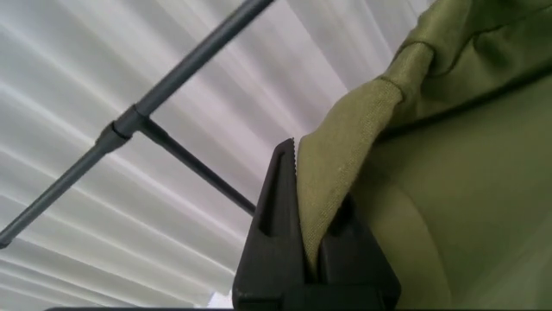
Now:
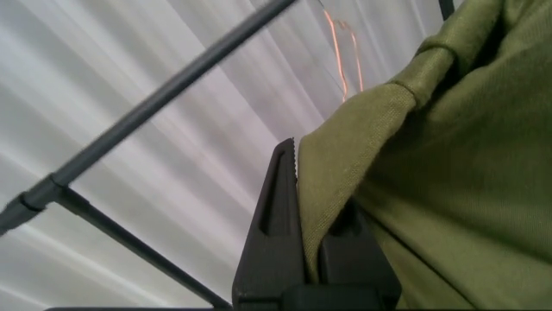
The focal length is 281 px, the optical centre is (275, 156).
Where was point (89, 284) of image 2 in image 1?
[165, 206]
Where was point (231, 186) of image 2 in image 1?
[290, 126]
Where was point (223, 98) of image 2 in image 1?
[285, 33]
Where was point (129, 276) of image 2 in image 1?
[197, 202]
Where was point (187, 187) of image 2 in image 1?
[247, 126]
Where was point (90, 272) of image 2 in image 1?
[165, 197]
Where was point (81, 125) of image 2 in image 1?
[151, 63]
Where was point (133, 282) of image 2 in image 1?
[200, 208]
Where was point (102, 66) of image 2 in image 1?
[166, 0]
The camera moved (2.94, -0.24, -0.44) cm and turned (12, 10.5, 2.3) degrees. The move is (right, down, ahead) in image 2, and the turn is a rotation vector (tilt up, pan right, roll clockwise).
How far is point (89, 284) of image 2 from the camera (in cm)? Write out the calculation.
Match in image 1: (165, 206)
Lens distortion: small
Without the rotation = (165, 206) rotated by (-12, -10.5, -2.3) degrees = (94, 285)
Parallax in x = 94 - 89 = 5 px, too small to triangulate
Depth: about 111.1 cm
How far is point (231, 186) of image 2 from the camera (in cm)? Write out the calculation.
Match in image 1: (290, 126)
Lens distortion: small
Without the rotation = (290, 126) rotated by (-12, -10.5, -2.3) degrees = (238, 186)
Parallax in x = 238 - 231 = 7 px, too small to triangulate
Depth: about 117.2 cm
